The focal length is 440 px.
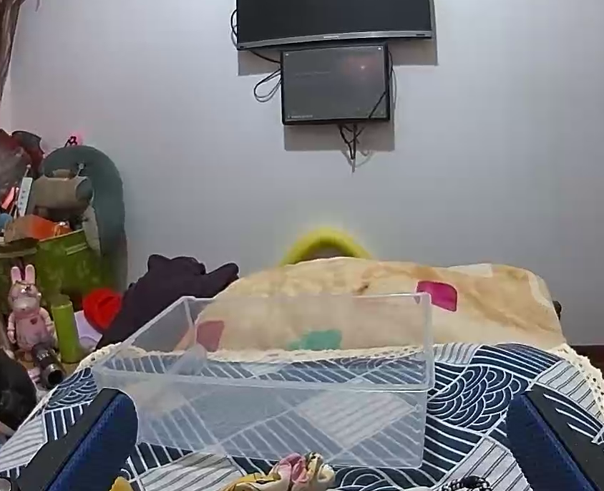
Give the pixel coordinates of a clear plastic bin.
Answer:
(288, 371)

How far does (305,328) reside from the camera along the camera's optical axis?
435 millimetres

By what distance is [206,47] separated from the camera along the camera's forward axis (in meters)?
1.662

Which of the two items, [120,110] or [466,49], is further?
[120,110]

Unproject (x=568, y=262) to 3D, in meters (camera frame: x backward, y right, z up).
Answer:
(-1.531, 1.055, -0.053)

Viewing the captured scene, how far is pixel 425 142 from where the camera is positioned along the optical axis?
5.139 ft

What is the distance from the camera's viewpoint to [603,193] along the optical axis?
144.1 centimetres

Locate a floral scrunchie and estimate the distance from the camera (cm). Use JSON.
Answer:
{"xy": [271, 478], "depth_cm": 20.3}

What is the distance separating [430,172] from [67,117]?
1.660 m

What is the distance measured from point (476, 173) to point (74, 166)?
166.7cm

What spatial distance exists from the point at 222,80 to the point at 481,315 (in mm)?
1365

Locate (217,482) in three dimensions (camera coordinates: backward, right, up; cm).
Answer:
(-28.0, -6.2, -16.8)

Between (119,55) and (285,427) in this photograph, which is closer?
(285,427)

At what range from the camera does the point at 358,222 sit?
5.539 ft

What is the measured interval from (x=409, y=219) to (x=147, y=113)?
1.175m

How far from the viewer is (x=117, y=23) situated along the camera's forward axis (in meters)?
1.714

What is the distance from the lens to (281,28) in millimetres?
1522

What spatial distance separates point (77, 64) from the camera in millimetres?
1791
